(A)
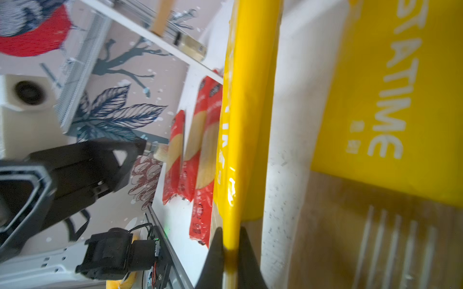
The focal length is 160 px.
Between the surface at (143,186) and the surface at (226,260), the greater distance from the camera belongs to the surface at (143,186).
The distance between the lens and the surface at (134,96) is 0.69 m.
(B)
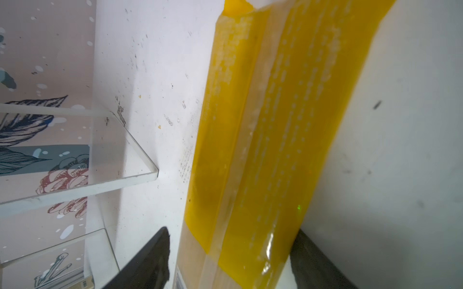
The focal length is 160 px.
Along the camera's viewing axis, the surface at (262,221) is 0.08 m out.
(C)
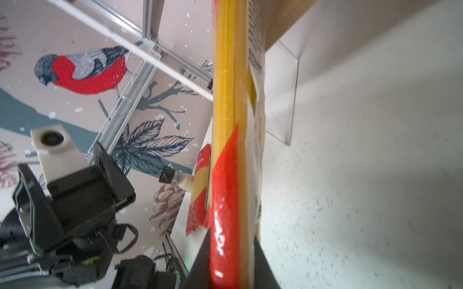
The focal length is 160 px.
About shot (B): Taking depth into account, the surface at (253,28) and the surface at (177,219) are 0.18 m apart.
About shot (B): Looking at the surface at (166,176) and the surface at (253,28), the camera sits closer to the surface at (253,28).
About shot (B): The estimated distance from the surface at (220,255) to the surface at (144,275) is 0.05 m.
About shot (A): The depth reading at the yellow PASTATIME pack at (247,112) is 0.07 m.
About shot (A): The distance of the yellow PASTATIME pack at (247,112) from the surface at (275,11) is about 0.04 m.
